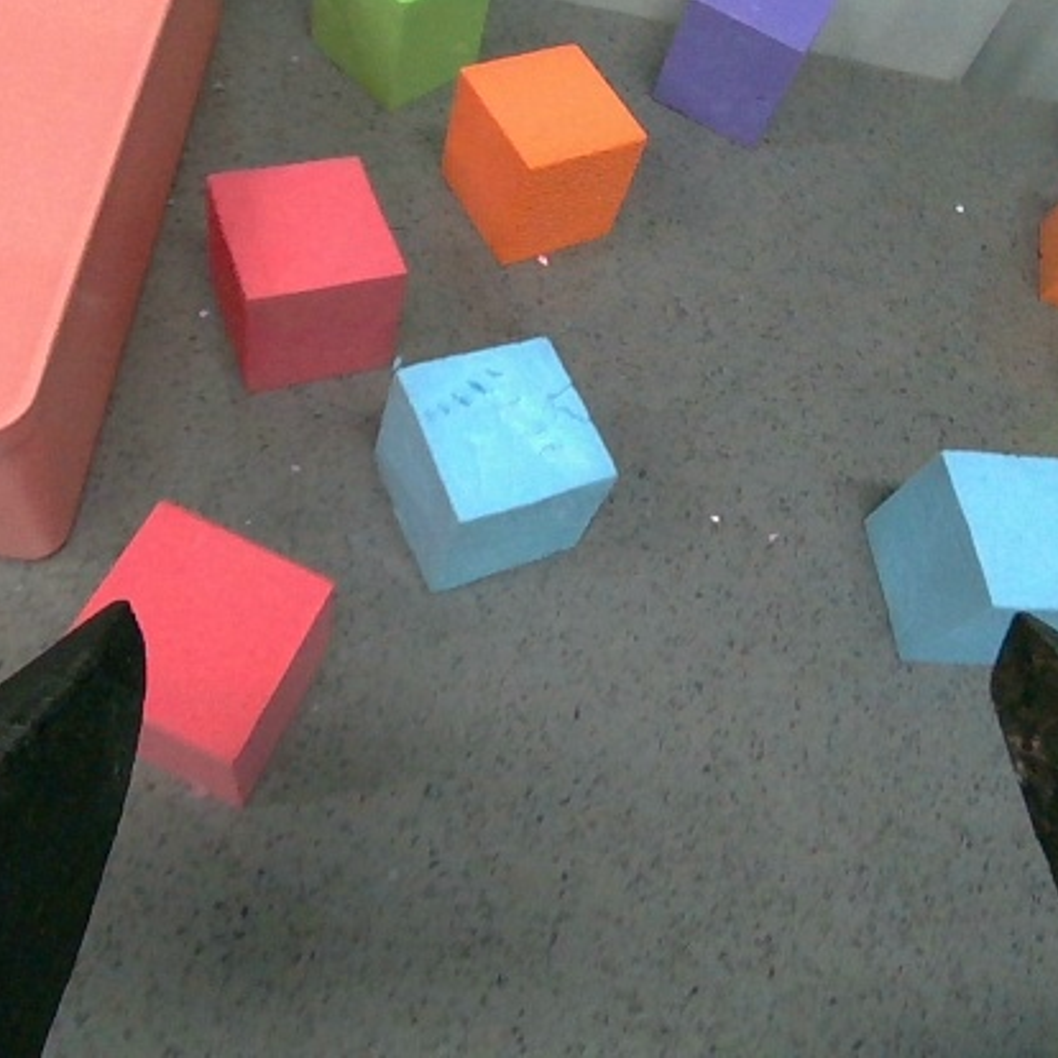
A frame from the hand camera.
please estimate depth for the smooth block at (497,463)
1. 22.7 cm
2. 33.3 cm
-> 2
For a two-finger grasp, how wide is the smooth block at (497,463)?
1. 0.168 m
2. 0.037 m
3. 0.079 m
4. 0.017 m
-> 3
